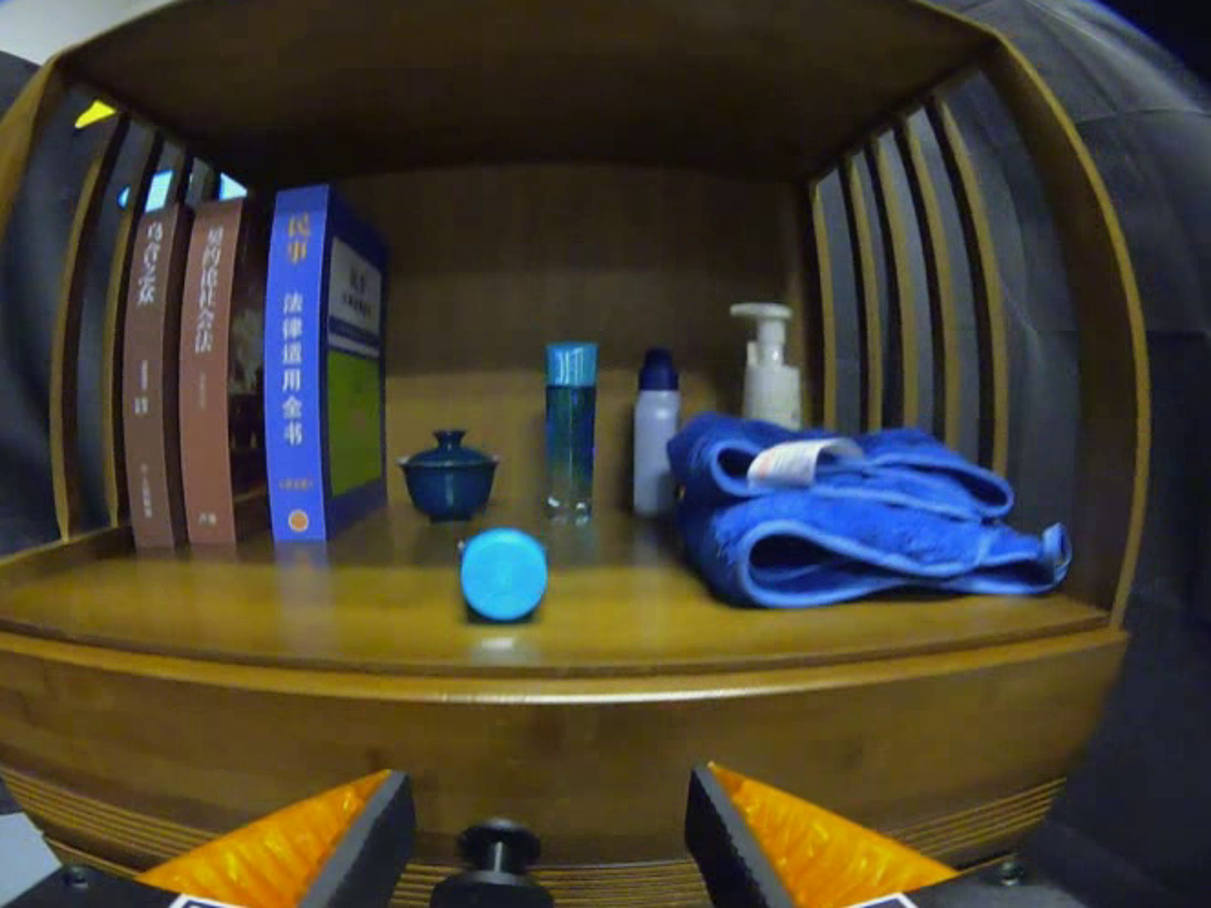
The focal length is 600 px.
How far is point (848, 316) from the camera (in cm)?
43.1
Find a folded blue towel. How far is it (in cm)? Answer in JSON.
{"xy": [850, 514], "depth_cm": 22.1}
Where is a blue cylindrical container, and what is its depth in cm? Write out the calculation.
Pixel: (503, 574)
Endpoints: (459, 575), (548, 575)
Apparent size = 548 - 459 = 89 px
True size ≈ 3.3 cm
Distance from the camera = focal length · true size / apparent size = 600 · 3.3 / 89 = 22.2 cm
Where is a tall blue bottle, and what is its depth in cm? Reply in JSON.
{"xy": [570, 426], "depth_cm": 41.4}
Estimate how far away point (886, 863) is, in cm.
8.3
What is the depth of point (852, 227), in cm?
38.3
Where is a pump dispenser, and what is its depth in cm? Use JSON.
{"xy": [771, 366], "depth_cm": 40.6}
